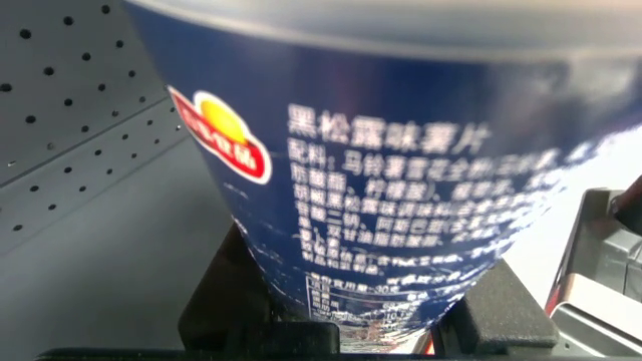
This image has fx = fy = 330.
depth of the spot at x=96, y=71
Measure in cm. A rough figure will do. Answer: Approximately 24 cm.
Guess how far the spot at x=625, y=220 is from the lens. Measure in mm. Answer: Approximately 454 mm.
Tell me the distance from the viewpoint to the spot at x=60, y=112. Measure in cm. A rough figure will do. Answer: Approximately 23 cm.
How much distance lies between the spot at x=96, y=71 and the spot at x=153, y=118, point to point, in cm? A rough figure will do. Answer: Approximately 7 cm.
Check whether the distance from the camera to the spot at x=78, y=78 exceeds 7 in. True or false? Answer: True.
